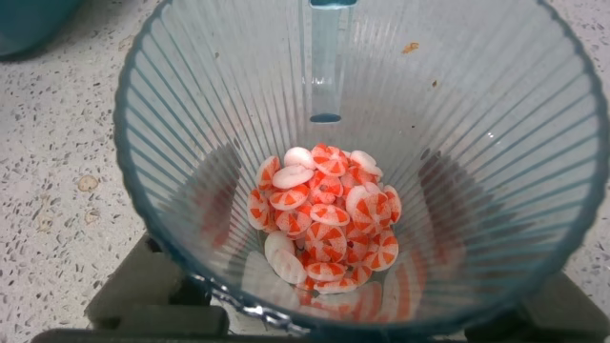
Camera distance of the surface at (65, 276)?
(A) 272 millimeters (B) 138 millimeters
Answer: (B)
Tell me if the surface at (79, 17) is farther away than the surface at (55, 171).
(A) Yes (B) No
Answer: (A)
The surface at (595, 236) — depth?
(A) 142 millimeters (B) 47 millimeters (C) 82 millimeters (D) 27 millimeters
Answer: (A)
